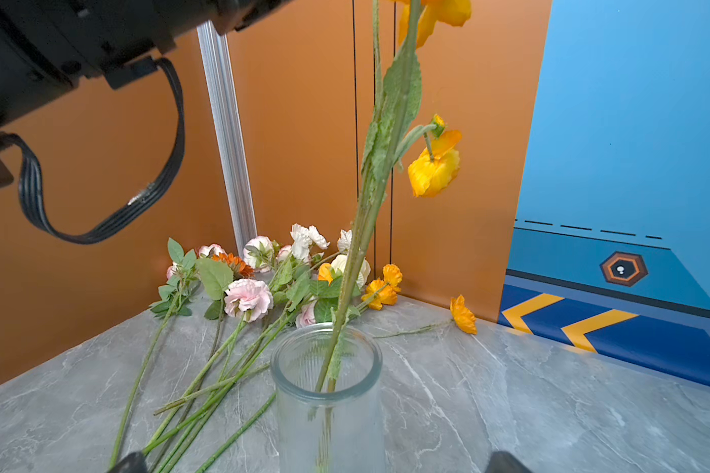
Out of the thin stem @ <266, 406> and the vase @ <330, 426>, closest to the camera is the vase.
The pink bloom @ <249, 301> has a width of 3in.
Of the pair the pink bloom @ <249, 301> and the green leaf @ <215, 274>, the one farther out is the green leaf.
